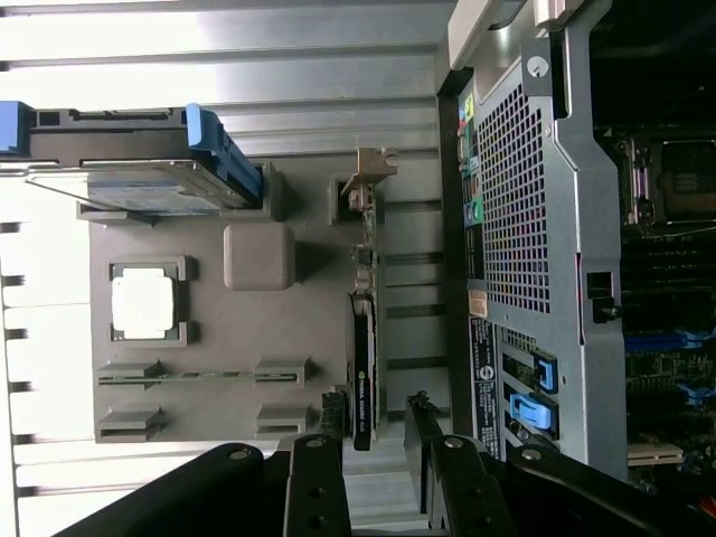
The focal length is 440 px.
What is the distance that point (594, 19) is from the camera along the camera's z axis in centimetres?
18.3

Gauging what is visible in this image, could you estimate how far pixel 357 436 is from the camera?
25.7 cm

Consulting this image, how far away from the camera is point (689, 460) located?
12.65 inches

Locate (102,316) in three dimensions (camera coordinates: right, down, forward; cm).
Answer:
(-18.7, 3.1, 32.1)

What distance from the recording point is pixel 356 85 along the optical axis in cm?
33.4

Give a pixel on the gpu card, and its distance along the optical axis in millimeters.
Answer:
(365,375), 255 millimeters

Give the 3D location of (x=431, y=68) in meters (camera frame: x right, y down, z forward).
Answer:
(0.057, -0.157, 0.335)

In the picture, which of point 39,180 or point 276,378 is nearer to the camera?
point 39,180

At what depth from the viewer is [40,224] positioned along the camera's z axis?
12.95 inches

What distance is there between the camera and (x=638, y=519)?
2.96 inches

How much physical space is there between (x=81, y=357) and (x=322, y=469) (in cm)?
31.3

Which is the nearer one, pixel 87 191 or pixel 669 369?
pixel 87 191

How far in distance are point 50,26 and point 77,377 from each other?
266mm

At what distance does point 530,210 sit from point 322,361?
0.189 m

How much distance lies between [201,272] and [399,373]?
167 mm

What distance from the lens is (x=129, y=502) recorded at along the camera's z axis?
0.079 m

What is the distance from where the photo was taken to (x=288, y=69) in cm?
33.2

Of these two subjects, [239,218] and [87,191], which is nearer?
[87,191]
